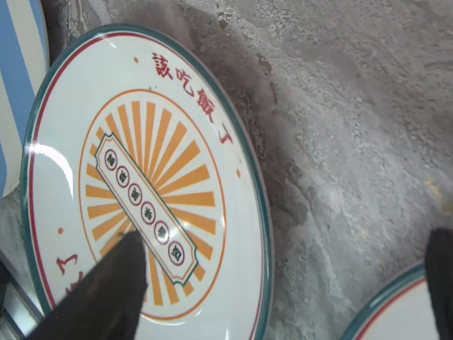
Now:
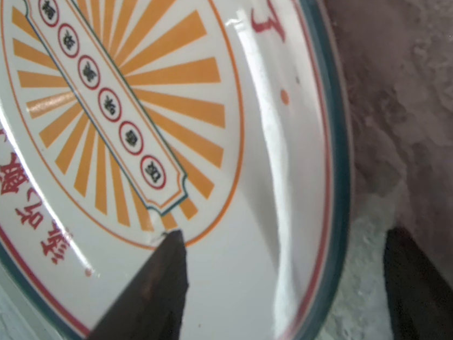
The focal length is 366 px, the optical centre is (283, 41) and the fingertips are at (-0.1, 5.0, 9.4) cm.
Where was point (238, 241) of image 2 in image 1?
[229, 283]
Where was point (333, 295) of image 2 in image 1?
[275, 292]
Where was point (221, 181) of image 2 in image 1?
[216, 243]
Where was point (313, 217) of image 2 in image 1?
[259, 236]
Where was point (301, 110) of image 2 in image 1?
[245, 177]
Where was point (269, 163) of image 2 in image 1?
[238, 218]
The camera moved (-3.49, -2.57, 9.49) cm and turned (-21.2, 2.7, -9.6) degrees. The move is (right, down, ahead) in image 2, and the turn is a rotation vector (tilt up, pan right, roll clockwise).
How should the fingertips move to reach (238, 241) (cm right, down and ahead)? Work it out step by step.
Match in image 1: (229, 283)
Lens distortion: small
Corrected for the turn = (229, 283) rotated by (21.2, -2.7, 9.6) degrees = (196, 111)
Parallax in y = 111 − 241 = -130 px
Pixels from centre = 111 − 41 = 70 px
Depth = (focal length × move down − pixels from centre × move ahead) ÷ parallax = (366 × (-2.57) − 70 × 9.49) ÷ (-130) = (-940.62 − 664.3) ÷ (-130) = -1604.92 ÷ (-130) = 12.3 cm
Right of the camera ≈ -1.5 cm
Down from the camera ≈ 6.3 cm
From the fingertips = (right, down, depth) − fingertips = (-1.5, 6.3, 12.3) − (-0.1, 5.0, 9.4) = (-1.4, 1.3, 2.9) cm
If I closed now, would that point be between the fingertips? no
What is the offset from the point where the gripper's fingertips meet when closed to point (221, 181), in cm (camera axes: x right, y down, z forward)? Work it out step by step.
Match in image 1: (216, 243)
Lens distortion: small, but non-square pixels can throw off triangulation
Estimated depth ≈ 11.7 cm
Right of the camera ≈ -2.0 cm
Down from the camera ≈ 4.2 cm
From the fingertips = (right, down, depth) − fingertips = (-2.0, 4.2, 11.7) − (-0.1, 5.0, 9.4) = (-1.9, -0.8, 2.3) cm
If I closed now, would that point be between the fingertips? no
